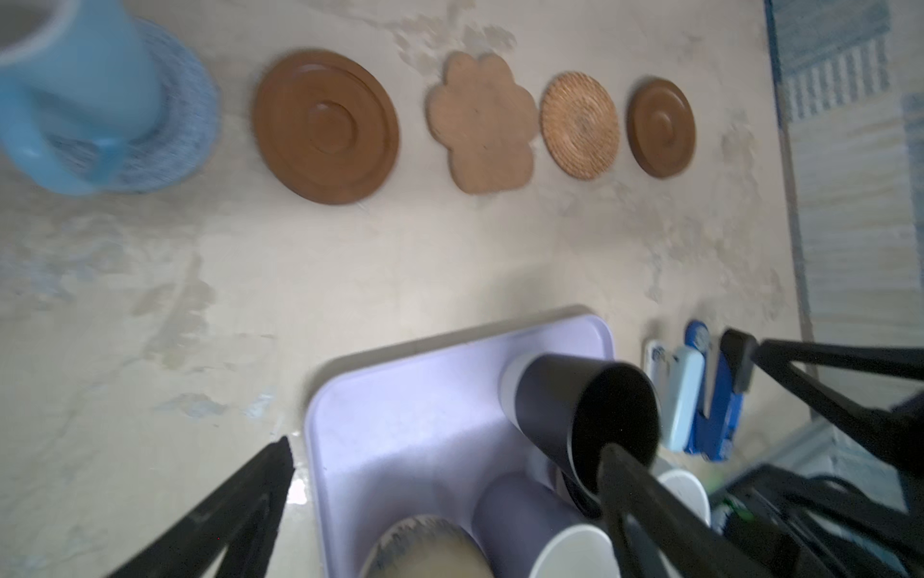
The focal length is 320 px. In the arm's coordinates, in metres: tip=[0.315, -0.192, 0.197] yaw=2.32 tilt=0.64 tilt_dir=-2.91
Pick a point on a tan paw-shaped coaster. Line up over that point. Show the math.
Tan paw-shaped coaster: at (482, 113)
Going straight down, the gripper lands at: (365, 367)
Gap right in the picture ≈ 0.103 m
Gap up in the picture ≈ 0.212 m
Picture right, in the arm's axes = (cos(yaw), sin(yaw)) = (cos(2.32), sin(2.32)) = (-0.681, 0.732)
Picture up, in the arm's axes = (-sin(yaw), cos(yaw)) = (-0.732, -0.681)
Move = gap right × picture right + gap up × picture up = 0.103 × (-0.681, 0.732) + 0.212 × (-0.732, -0.681) = (-0.225, -0.069) m
Goal = tip + move = (0.315, -0.192) + (-0.225, -0.069) = (0.090, -0.261) m
Length of the move = √((-0.225)² + (-0.069)²) = 0.235 m
Lined up already (within 0.02 m)? 0.235 ≥ 0.02, so no
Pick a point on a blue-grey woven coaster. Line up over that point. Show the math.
Blue-grey woven coaster: at (168, 153)
Going straight down, the gripper lands at: (365, 367)
Gap right in the picture ≈ -0.132 m
Gap up in the picture ≈ 0.140 m
Picture right, in the arm's axes = (cos(yaw), sin(yaw)) = (cos(2.32), sin(2.32)) = (-0.681, 0.732)
Picture up, in the arm's axes = (-sin(yaw), cos(yaw)) = (-0.732, -0.681)
Move = gap right × picture right + gap up × picture up = -0.132 × (-0.681, 0.732) + 0.140 × (-0.732, -0.681) = (-0.013, -0.192) m
Goal = tip + move = (0.315, -0.192) + (-0.013, -0.192) = (0.302, -0.384) m
Length of the move = √((-0.013)² + (-0.192)²) = 0.192 m
Lined up already (within 0.02 m)? 0.192 ≥ 0.02, so no
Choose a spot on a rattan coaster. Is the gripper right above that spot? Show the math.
Rattan coaster: at (579, 119)
Going straight down, the gripper lands at: (365, 367)
Gap right in the picture ≈ 0.221 m
Gap up in the picture ≈ 0.232 m
Picture right, in the arm's axes = (cos(yaw), sin(yaw)) = (cos(2.32), sin(2.32)) = (-0.681, 0.732)
Picture up, in the arm's axes = (-sin(yaw), cos(yaw)) = (-0.732, -0.681)
Move = gap right × picture right + gap up × picture up = 0.221 × (-0.681, 0.732) + 0.232 × (-0.732, -0.681) = (-0.320, 0.004) m
Goal = tip + move = (0.315, -0.192) + (-0.320, 0.004) = (-0.005, -0.188) m
Length of the move = √((-0.320)² + 0.004²) = 0.320 m
Lined up (within 0.02 m)? 0.320 ≥ 0.02, so no
